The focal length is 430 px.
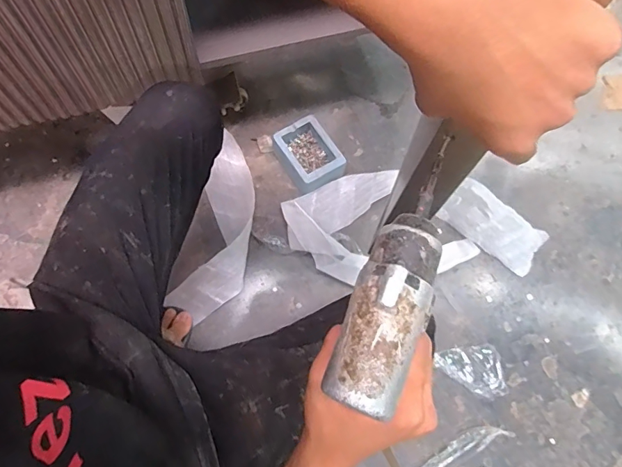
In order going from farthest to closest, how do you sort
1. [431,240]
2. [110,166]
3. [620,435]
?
1. [620,435]
2. [110,166]
3. [431,240]

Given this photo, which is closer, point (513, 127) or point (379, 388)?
point (513, 127)

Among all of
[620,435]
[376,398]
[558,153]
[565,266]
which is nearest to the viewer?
[376,398]

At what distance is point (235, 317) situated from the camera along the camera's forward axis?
2.655 ft

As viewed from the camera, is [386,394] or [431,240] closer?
[386,394]

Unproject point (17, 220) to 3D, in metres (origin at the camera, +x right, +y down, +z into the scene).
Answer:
(-0.613, -0.028, 0.843)

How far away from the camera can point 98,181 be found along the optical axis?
1.632ft

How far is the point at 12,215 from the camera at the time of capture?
845mm

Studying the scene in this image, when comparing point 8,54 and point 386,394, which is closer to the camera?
point 386,394

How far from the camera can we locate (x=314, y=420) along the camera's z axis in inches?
12.21

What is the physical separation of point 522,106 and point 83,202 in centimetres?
46.7

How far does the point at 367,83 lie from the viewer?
1.010 metres

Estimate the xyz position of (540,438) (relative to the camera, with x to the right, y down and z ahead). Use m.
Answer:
(0.377, 0.337, 0.780)

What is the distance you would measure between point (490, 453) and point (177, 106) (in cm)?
72.8

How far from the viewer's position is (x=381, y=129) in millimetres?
964

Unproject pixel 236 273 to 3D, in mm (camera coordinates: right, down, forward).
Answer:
(-139, 71, 788)

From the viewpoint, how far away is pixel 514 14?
19.1 centimetres

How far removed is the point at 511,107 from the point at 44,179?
3.109 ft

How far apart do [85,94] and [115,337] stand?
40.9 cm

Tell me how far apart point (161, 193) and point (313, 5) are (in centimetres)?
44.4

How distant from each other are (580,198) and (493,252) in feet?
0.770

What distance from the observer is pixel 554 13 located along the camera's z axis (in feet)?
0.648

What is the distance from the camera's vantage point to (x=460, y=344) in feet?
2.696
